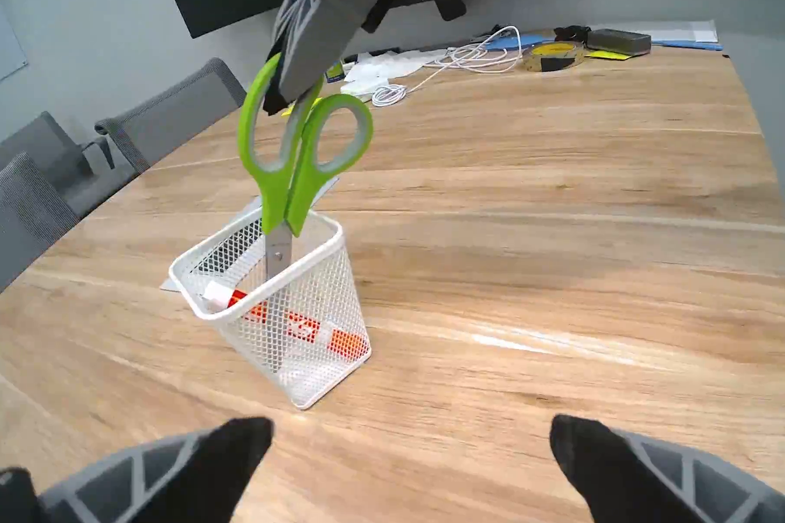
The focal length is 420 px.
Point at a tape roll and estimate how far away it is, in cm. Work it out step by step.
Pixel: (561, 54)
Endpoints: (522, 60), (583, 53)
Span in the image = √((583 - 522)² + (60 - 53)²) = 61 px
True span ≈ 11.1 cm
Depth = focal length × true span / span in the image = 420 × 11.1 / 61 = 76.4 cm
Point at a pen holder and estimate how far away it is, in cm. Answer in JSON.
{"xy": [298, 327], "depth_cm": 25.7}
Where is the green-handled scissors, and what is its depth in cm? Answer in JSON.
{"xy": [291, 180], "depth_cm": 24.5}
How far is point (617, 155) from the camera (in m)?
0.452
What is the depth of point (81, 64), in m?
1.598
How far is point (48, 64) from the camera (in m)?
1.669
